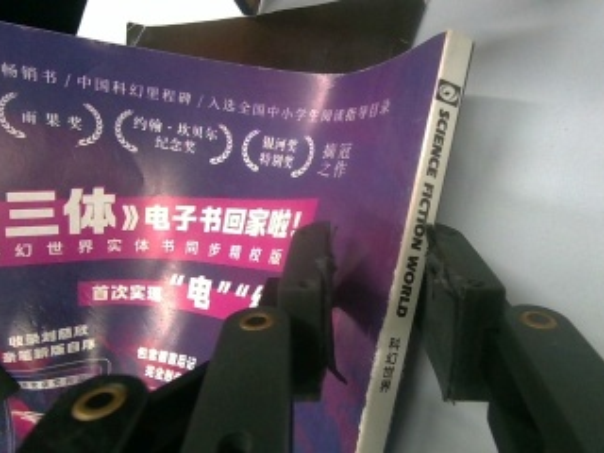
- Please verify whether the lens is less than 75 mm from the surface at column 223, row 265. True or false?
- false
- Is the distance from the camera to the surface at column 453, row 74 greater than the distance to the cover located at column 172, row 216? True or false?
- false
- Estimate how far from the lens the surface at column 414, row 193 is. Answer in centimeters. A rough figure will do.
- 8 cm
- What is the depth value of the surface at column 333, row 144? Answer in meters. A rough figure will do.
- 0.12 m
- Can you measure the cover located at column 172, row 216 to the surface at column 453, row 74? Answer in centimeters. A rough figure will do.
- 9 cm
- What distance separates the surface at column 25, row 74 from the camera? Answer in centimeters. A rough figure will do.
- 14 cm
